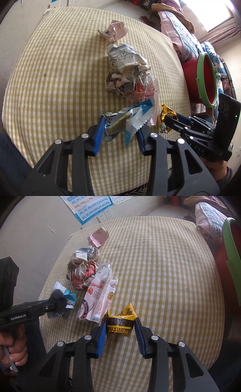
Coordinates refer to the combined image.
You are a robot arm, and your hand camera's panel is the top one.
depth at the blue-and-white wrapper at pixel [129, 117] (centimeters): 10.2
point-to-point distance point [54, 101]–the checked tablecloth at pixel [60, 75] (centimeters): 4.8
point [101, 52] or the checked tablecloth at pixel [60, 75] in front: checked tablecloth at pixel [60, 75]
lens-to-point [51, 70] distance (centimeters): 13.1
